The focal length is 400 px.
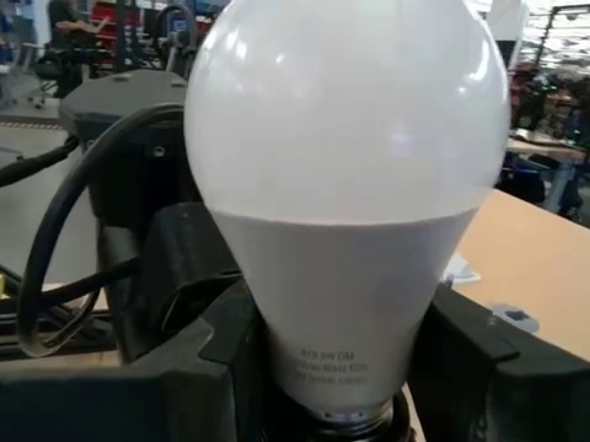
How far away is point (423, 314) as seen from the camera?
78mm

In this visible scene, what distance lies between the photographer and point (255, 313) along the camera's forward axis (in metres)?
0.077

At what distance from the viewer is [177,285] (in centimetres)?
12.4

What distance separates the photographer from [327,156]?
5.4 cm

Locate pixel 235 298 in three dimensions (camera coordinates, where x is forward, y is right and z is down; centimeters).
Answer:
(8.3, -1.2, 1.6)

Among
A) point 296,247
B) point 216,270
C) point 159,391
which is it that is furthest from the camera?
point 216,270

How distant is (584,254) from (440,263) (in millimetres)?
923

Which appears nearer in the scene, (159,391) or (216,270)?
(159,391)

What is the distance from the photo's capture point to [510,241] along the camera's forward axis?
0.785 metres

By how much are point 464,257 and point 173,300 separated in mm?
659

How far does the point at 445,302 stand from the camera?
7.9cm

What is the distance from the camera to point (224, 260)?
0.134 meters

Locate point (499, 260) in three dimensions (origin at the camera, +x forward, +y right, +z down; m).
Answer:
(0.702, 0.363, 0.071)

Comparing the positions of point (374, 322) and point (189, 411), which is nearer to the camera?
point (189, 411)

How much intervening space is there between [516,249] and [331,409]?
0.792m

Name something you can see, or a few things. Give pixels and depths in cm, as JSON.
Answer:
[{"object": "lightbulb", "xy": [346, 184], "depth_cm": 5.5}]

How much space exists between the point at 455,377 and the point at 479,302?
567mm

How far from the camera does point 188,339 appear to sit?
67 millimetres
